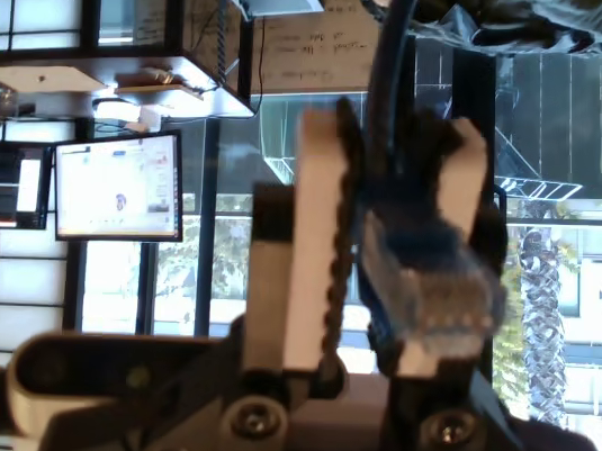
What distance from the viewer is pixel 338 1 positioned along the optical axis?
93.94 inches

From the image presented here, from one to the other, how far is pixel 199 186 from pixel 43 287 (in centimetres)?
74.3

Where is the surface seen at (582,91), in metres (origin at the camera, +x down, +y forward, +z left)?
(-0.566, 2.912, -1.187)

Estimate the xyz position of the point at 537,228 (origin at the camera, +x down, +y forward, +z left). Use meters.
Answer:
(0.015, 3.111, -1.065)

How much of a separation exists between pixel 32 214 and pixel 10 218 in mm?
97

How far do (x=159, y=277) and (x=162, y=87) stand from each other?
1309mm

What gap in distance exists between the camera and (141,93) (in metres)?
1.958

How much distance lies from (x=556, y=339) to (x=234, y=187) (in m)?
1.576

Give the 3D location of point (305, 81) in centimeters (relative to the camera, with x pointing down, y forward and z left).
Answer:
(-50.6, 239.6, -1.6)

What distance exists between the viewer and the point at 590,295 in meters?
3.059

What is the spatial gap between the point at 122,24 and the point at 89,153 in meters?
0.602

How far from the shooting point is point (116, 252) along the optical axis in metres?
2.906

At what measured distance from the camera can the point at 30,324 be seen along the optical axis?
2.691 metres

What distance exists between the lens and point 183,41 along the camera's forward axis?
5.719 feet

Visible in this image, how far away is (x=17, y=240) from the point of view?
8.896ft

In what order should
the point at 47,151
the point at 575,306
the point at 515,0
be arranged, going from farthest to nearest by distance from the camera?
the point at 575,306
the point at 47,151
the point at 515,0

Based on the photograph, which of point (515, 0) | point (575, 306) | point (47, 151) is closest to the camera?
point (515, 0)

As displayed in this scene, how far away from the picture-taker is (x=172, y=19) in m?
1.723

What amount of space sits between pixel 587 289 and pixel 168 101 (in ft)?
6.766

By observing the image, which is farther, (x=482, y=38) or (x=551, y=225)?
(x=551, y=225)

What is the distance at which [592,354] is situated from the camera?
304.7 centimetres

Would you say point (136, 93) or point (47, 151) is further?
point (47, 151)

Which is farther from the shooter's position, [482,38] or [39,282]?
[39,282]
